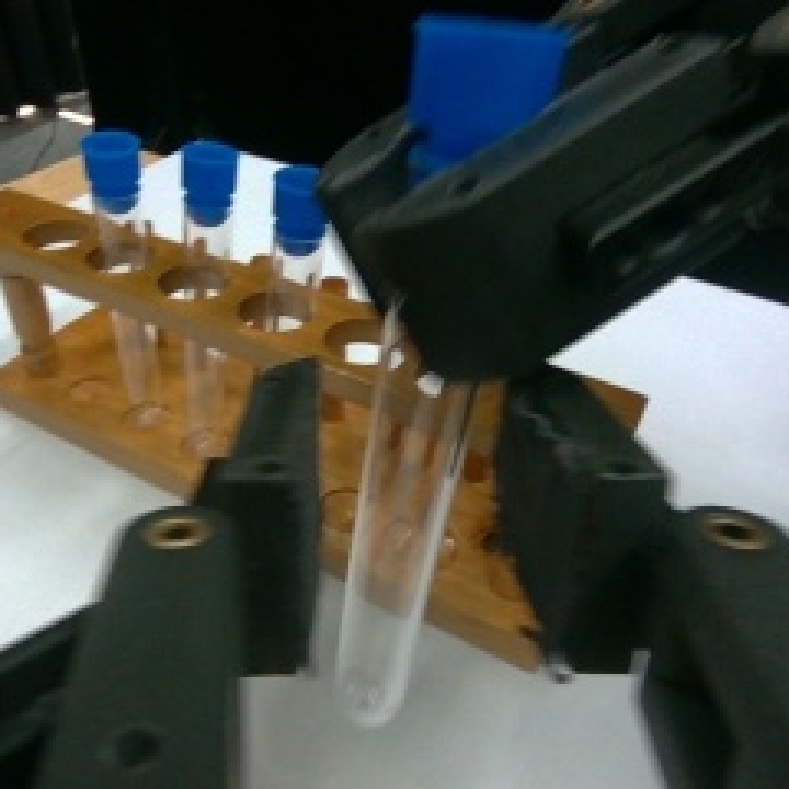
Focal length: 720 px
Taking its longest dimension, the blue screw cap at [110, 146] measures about 0.022m.
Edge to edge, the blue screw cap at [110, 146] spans 0.015m.
